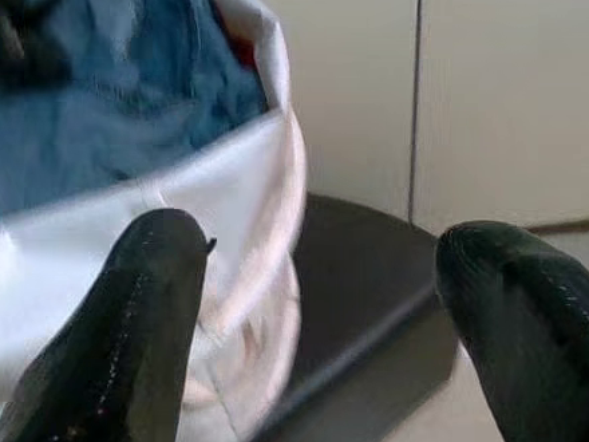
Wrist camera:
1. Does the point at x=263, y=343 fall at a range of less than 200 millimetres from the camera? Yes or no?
No.
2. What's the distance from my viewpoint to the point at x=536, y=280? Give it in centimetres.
About 7.4 centimetres.
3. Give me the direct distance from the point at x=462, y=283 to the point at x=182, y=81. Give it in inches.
About 12.8 inches.
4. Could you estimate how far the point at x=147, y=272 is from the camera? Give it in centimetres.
About 7.5 centimetres.
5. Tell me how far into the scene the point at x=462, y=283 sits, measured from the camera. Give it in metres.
About 0.093 metres.
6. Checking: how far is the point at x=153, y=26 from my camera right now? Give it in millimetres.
About 391 millimetres.
